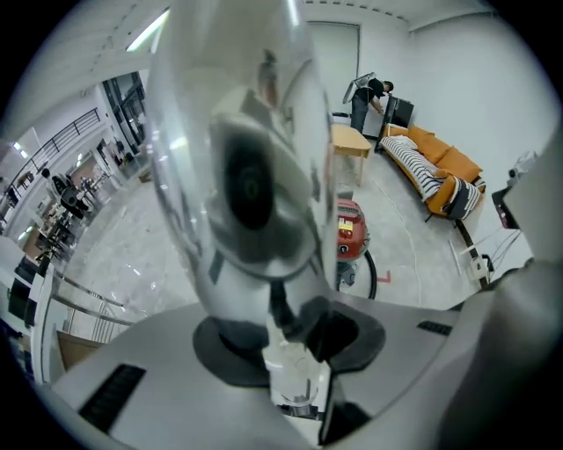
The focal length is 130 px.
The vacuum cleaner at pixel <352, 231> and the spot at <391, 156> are 2.0 meters apart.
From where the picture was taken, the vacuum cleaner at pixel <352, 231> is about 0.5 meters away.
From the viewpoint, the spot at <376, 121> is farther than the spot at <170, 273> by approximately 1.2 meters.
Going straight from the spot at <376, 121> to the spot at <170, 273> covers 4.1 meters.
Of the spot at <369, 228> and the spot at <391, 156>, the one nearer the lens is the spot at <369, 228>.
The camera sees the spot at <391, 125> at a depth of 1.5 meters.
